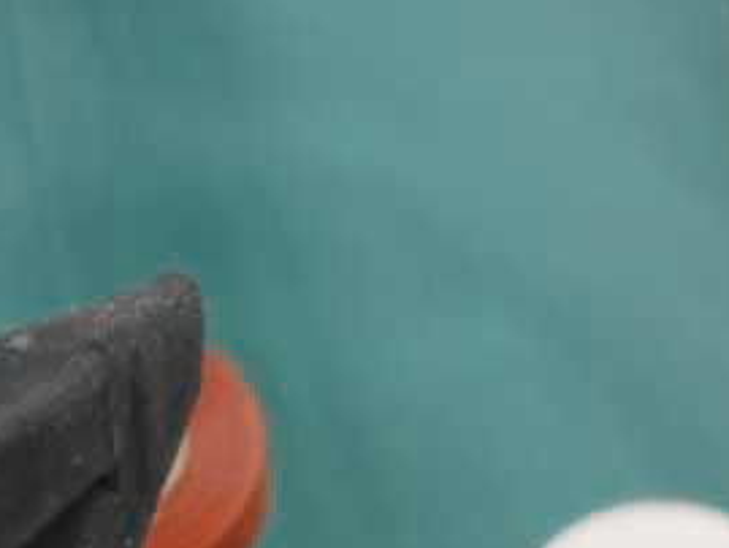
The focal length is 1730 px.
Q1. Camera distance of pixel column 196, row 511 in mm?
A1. 411 mm

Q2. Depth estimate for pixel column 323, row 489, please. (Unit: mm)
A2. 435 mm

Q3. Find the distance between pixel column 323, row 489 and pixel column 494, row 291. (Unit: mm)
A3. 77 mm

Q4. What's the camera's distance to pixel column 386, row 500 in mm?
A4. 433 mm

